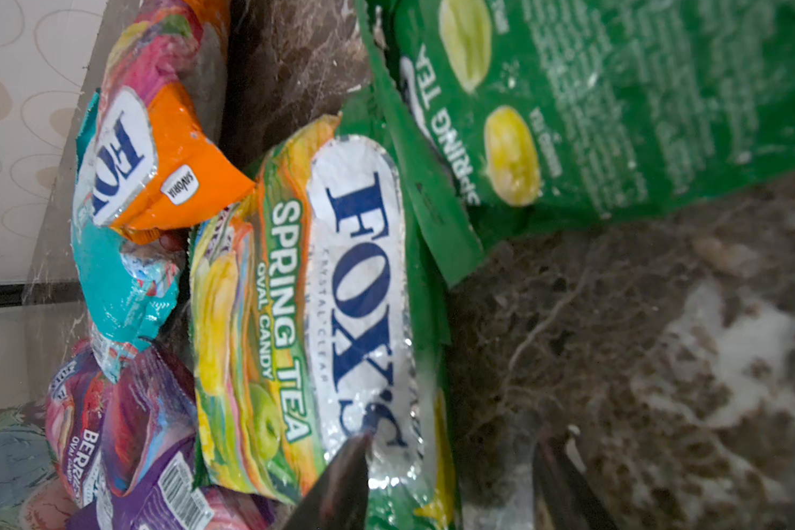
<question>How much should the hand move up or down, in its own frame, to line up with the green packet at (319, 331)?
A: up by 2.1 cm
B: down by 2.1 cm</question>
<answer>A: up by 2.1 cm</answer>
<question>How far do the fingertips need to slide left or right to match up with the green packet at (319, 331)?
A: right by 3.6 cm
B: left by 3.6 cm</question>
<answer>B: left by 3.6 cm</answer>
